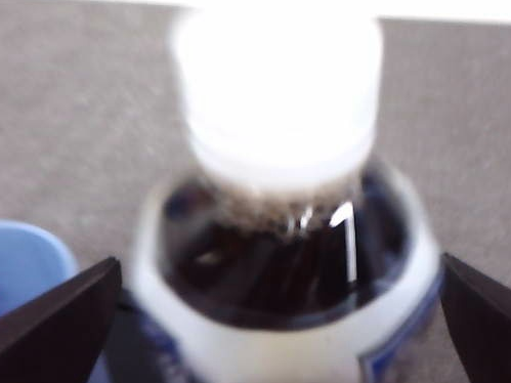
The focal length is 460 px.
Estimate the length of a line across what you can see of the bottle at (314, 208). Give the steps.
True size ≈ 19.6 cm
Edges: (142, 208), (422, 208)
Apparent size = 422 - 142 = 280 px
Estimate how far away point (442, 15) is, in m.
0.547
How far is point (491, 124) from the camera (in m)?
0.392
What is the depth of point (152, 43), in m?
0.515
